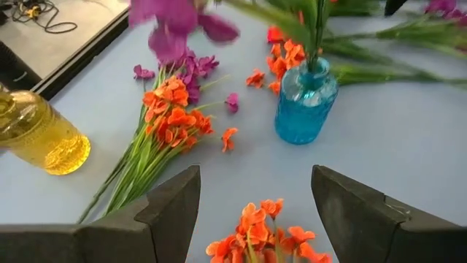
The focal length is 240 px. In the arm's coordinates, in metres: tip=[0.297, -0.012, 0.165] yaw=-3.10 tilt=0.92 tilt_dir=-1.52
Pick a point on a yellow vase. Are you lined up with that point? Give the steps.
Yellow vase: at (36, 135)
Spot straight below the gripper: (248, 234)
Offset right in the picture ~ -0.229 m
Offset up in the picture ~ 0.095 m
Picture right, in the arm's axes = (cos(yaw), sin(yaw)) = (cos(-3.10), sin(-3.10)) = (-0.999, -0.042)
Picture up, in the arm's axes = (-sin(yaw), cos(yaw)) = (0.042, -0.999)
Move = offset right * picture right + offset up * picture up = -0.229 * (-0.999, -0.042) + 0.095 * (0.042, -0.999) = (0.233, -0.085) m
Goal = tip + move = (0.297, -0.012) + (0.233, -0.085) = (0.530, -0.097) m
Distance to move = sqrt(0.233**2 + (-0.085)**2) = 0.248 m
Lined up (within 0.02 m)? 0.248 >= 0.02, so no
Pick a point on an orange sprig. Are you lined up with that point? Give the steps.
Orange sprig: at (255, 234)
Spot straight below the gripper: (248, 234)
Offset right in the picture ~ 0.007 m
Offset up in the picture ~ 0.001 m
Picture right, in the arm's axes = (cos(yaw), sin(yaw)) = (cos(-3.10), sin(-3.10)) = (-0.999, -0.042)
Picture up, in the arm's axes = (-sin(yaw), cos(yaw)) = (0.042, -0.999)
Move = offset right * picture right + offset up * picture up = 0.007 * (-0.999, -0.042) + 0.001 * (0.042, -0.999) = (-0.007, -0.001) m
Goal = tip + move = (0.297, -0.012) + (-0.007, -0.001) = (0.290, -0.013) m
Distance to move = sqrt((-0.007)**2 + (-0.001)**2) = 0.007 m
Lined up (within 0.02 m)? 0.007 < 0.02, so yes
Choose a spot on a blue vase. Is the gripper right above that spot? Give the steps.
Blue vase: at (305, 102)
Spot straight below the gripper: (248, 234)
Offset right in the picture ~ 0.063 m
Offset up in the picture ~ 0.120 m
Picture right, in the arm's axes = (cos(yaw), sin(yaw)) = (cos(-3.10), sin(-3.10)) = (-0.999, -0.042)
Picture up, in the arm's axes = (-sin(yaw), cos(yaw)) = (0.042, -0.999)
Move = offset right * picture right + offset up * picture up = 0.063 * (-0.999, -0.042) + 0.120 * (0.042, -0.999) = (-0.058, -0.123) m
Goal = tip + move = (0.297, -0.012) + (-0.058, -0.123) = (0.239, -0.135) m
Distance to move = sqrt((-0.058)**2 + (-0.123)**2) = 0.136 m
Lined up (within 0.02 m)? 0.136 >= 0.02, so no
